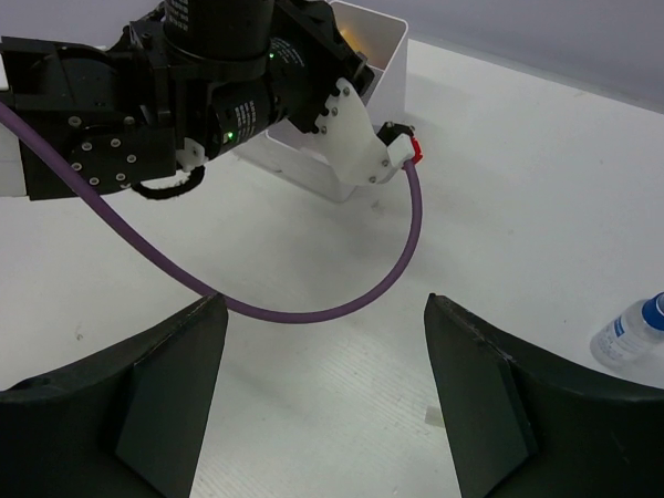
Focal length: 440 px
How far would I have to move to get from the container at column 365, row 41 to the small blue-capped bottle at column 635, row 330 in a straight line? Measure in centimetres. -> 37.1 cm
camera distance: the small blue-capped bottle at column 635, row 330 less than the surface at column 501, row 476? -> no
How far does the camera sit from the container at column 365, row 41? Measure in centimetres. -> 47.0 cm
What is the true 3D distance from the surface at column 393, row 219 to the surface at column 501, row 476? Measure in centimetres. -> 40.1 cm
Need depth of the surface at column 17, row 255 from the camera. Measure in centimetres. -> 54.0 cm
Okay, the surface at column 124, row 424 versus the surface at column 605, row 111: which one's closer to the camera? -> the surface at column 124, row 424
